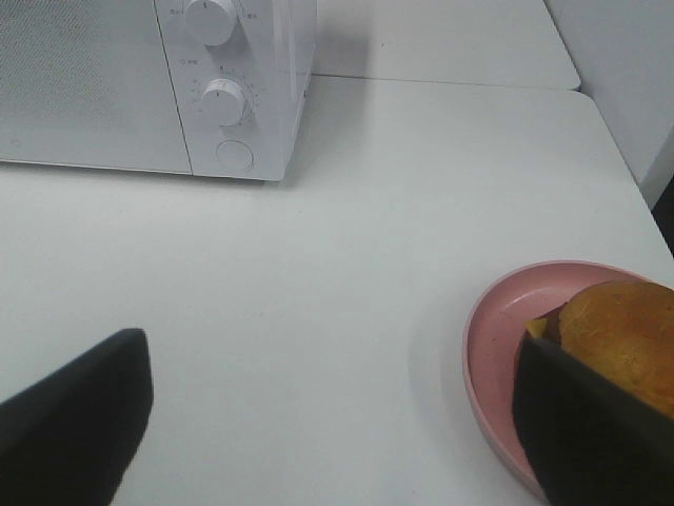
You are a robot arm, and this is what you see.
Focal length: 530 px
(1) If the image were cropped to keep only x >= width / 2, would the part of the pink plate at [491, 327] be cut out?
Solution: no
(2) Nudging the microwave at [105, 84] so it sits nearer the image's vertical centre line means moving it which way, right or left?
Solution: right
